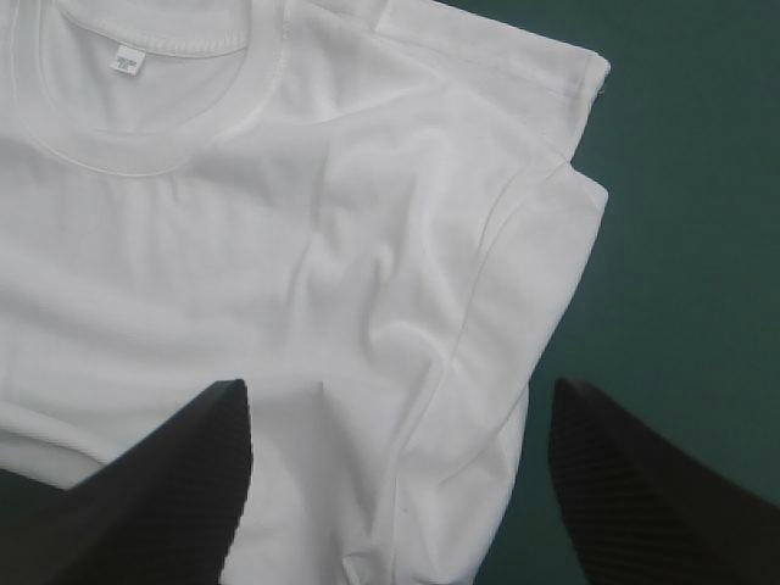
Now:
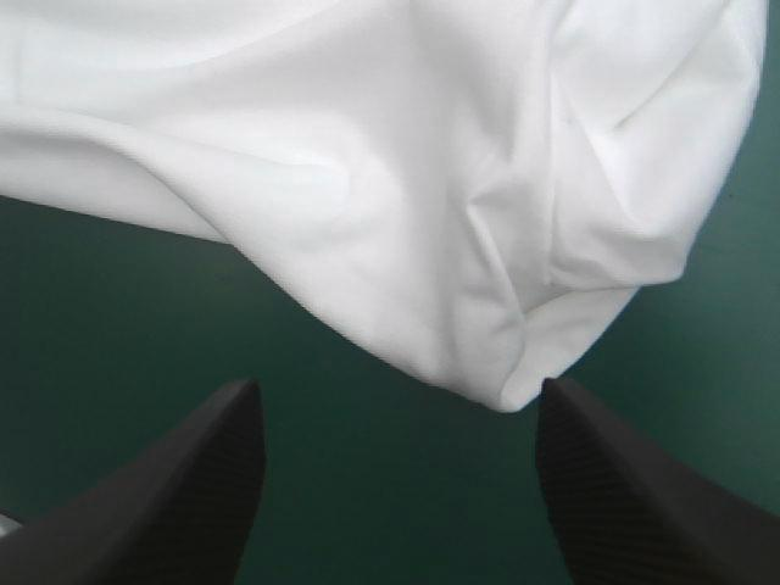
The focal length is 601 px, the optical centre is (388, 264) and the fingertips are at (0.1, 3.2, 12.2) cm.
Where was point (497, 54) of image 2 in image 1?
[366, 442]
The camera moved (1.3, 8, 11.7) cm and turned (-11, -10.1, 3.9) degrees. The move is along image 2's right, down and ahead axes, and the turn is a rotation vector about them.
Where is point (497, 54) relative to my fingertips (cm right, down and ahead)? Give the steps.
In image 1: (366, 442)
Lens distortion: small
Corrected for the turn = (366, 442) rotated by (11, 10.1, -3.9) degrees = (480, 320)
Disparity in y = 320 - 54 = 266 px
Pixels from centre = 320 - 264 = 56 px
Depth = (focal length * move down - pixels from centre * move ahead) / disparity = (601 * 8 - 56 * 11.7) / 266 = (4808 - 655.2) / 266 = 4152.8 / 266 = 15.6 cm
Right of the camera = (x - centre x) * depth / focal length = (497 - 388) * 15.6 / 601 = 2.8 cm
Down from the camera = (y - centre y) * depth / focal length = (54 - 264) * 15.6 / 601 = -5.5 cm
From the fingertips = (right, down, depth) - fingertips = (2.8, -5.5, 15.6) - (0.1, 3.2, 12.2) = (2.7, -8.7, 3.4) cm
Between the fingers? no
